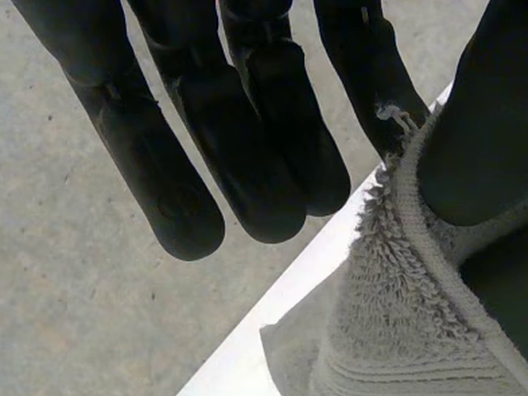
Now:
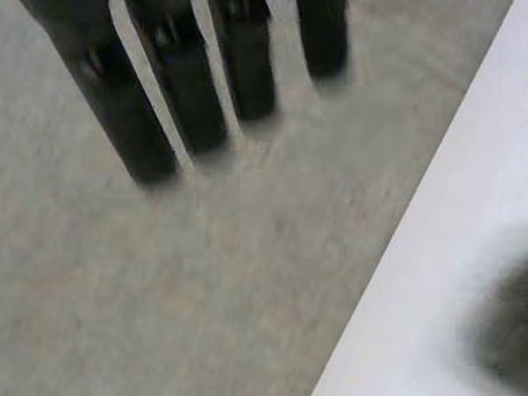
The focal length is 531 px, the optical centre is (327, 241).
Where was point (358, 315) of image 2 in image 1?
[196, 379]
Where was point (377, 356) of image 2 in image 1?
out of view
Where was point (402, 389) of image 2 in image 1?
out of view
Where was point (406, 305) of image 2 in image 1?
[229, 381]
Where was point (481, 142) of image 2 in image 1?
[311, 279]
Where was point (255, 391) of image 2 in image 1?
out of view
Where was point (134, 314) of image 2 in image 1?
[11, 339]
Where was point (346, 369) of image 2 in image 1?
out of view
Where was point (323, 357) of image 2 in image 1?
out of view
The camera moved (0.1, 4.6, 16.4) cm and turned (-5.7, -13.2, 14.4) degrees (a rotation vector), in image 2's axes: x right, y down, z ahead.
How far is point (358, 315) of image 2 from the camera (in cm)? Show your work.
In image 1: (196, 379)
Lens distortion: small
With the camera's turn undone = (196, 379) rotated by (5.7, 13.2, -14.4) degrees = (351, 334)
Parallax in y = 334 − 315 = 19 px
Pixels from centre = 334 − 241 = 93 px
Depth = (focal length × move down − pixels from centre × move ahead) / parallax = (531 × 4.6 − 93 × 16.4) / 19 = (2442.6 − 1525.2) / 19 = 917.4 / 19 = 48.3 cm
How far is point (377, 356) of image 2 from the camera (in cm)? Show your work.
In image 1: out of view, so can't triangulate
Estimated depth ≈ 37.2 cm
